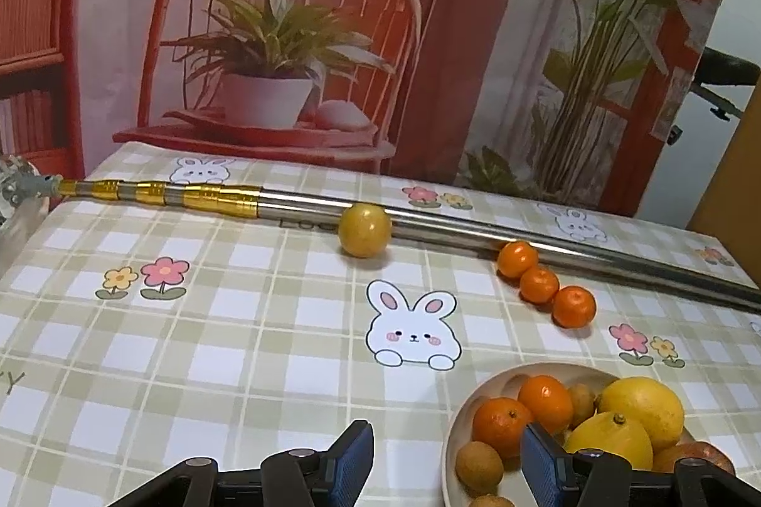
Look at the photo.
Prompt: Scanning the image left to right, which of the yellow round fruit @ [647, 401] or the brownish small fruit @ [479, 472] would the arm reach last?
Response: the yellow round fruit

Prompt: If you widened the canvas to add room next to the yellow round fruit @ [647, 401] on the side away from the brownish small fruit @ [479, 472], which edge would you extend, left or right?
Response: right

